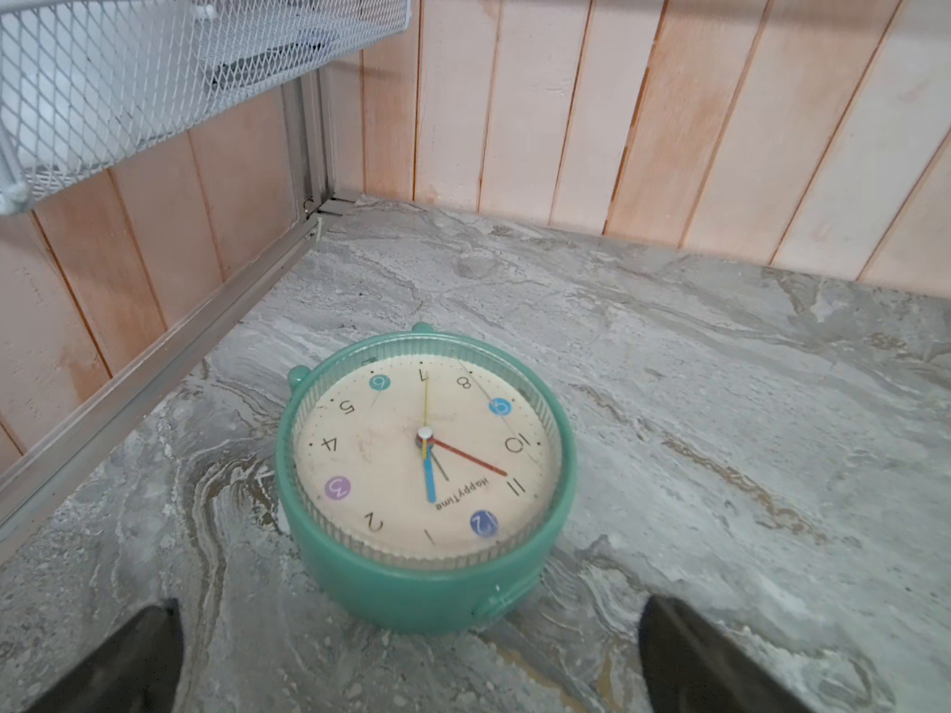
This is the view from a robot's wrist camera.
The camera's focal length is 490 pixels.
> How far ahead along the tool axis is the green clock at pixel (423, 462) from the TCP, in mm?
Approx. 85 millimetres.
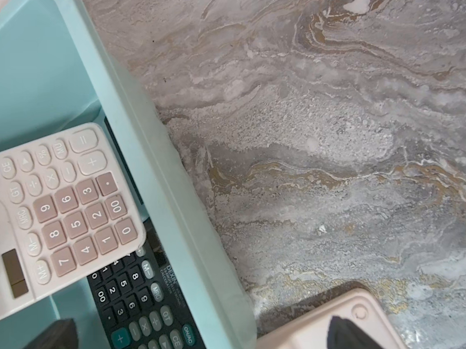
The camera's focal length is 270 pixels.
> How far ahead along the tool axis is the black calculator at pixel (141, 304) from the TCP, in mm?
Approx. 124 millimetres.
